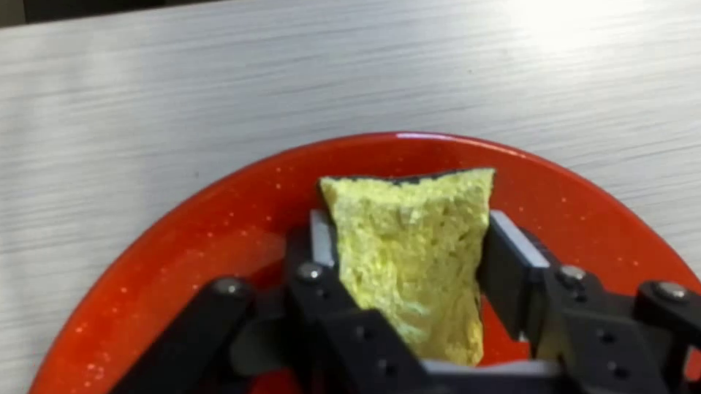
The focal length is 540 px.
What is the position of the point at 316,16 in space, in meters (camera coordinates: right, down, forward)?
(-0.012, -0.066, 0.193)

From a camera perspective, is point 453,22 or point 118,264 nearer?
point 118,264

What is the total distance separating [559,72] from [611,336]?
5.26 inches

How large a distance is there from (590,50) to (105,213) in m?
0.19

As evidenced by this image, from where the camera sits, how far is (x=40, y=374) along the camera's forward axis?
16.2cm

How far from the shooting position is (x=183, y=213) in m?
0.17

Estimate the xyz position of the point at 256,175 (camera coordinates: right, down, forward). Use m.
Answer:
(-0.029, -0.007, 0.165)

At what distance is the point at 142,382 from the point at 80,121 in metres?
0.12

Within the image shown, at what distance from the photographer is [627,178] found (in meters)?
0.21

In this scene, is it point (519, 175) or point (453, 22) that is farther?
point (453, 22)

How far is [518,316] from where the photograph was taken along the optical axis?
143mm

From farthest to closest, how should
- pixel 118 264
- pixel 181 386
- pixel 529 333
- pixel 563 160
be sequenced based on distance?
1. pixel 563 160
2. pixel 118 264
3. pixel 529 333
4. pixel 181 386

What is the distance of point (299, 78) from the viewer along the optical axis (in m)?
0.19

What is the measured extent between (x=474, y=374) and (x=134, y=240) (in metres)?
0.13

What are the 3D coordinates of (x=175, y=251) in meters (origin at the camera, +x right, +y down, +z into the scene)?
(-0.056, 0.017, 0.167)

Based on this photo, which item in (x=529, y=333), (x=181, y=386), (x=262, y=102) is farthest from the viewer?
(x=262, y=102)

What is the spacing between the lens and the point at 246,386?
0.12 m

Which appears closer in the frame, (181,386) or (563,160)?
(181,386)

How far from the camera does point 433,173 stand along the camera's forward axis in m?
0.16

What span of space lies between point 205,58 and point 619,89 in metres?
0.16

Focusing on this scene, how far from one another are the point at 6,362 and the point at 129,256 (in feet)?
0.20

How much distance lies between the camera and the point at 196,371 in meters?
0.09

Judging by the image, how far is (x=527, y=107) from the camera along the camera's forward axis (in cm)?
20.8
